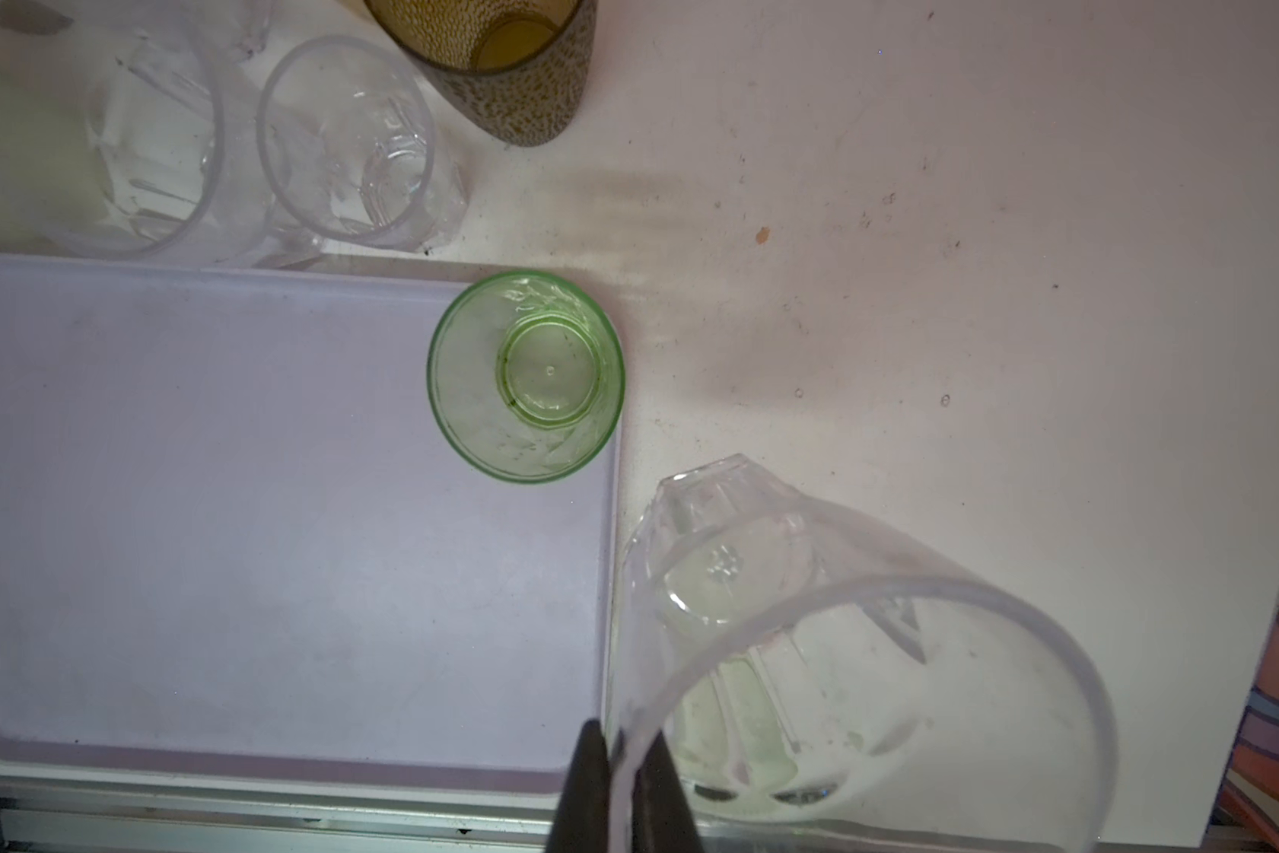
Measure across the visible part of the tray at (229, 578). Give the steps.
Actual span ≈ 27.5 cm
Opposite edges: (239, 775), (270, 272)
Span in the image = √((270 − 239)² + (775 − 272)²) = 504 px
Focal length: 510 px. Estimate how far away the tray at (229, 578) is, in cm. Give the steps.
Distance from the camera = focal length × actual span ÷ span in the image = 510 × 27.5 ÷ 504 = 27.8 cm
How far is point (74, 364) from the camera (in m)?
0.27
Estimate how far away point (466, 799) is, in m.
0.31
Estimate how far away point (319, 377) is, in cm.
26.7
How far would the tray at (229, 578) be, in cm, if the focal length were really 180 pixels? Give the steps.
Distance from the camera = focal length × actual span ÷ span in the image = 180 × 27.5 ÷ 504 = 9.8 cm
